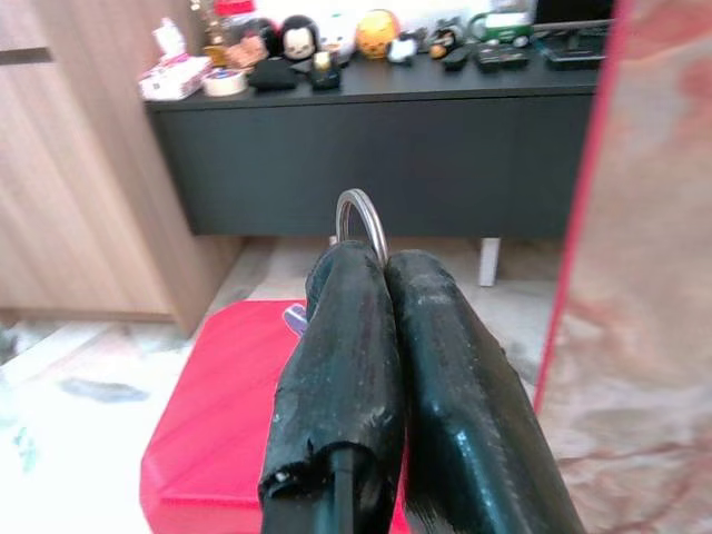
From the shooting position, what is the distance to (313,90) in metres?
0.947

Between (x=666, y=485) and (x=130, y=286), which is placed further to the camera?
(x=130, y=286)

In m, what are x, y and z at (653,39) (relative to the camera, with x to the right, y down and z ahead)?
(0.158, -0.118, 0.237)

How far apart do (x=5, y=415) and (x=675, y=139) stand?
1.337 meters

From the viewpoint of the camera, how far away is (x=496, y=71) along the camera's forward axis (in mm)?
937

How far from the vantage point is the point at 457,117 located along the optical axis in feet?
2.948

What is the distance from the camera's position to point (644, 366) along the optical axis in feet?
1.210

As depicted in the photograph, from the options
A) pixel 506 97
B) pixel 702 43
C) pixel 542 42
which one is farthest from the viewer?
pixel 542 42

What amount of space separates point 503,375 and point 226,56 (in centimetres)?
122.7

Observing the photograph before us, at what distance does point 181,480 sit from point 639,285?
1.386ft

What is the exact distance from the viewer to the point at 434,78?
94.2 centimetres

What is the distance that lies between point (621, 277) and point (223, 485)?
37.6 centimetres

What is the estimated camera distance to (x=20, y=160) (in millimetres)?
914

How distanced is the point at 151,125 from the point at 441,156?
651mm

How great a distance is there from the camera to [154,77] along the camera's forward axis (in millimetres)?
949

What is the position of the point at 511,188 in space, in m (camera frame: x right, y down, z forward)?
(0.338, -0.157, 0.973)

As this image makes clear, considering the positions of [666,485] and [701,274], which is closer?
[701,274]

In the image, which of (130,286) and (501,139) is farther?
(130,286)

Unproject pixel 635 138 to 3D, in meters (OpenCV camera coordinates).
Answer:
(0.168, -0.073, 0.267)

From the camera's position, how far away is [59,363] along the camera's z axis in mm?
1151

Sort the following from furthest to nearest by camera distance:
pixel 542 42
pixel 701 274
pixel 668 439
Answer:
pixel 542 42
pixel 668 439
pixel 701 274

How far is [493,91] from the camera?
2.829 ft

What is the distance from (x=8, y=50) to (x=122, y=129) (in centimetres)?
21.1
